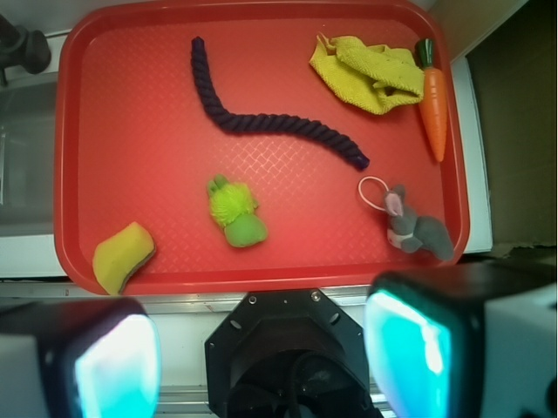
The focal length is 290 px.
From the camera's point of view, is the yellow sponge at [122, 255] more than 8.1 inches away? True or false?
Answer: True.
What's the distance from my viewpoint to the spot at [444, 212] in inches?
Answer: Approx. 11.8 inches.
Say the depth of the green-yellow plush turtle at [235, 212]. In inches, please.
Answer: Approx. 10.4 inches.
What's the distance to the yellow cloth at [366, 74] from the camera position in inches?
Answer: Approx. 11.2 inches.
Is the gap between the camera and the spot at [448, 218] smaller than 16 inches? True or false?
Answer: True.
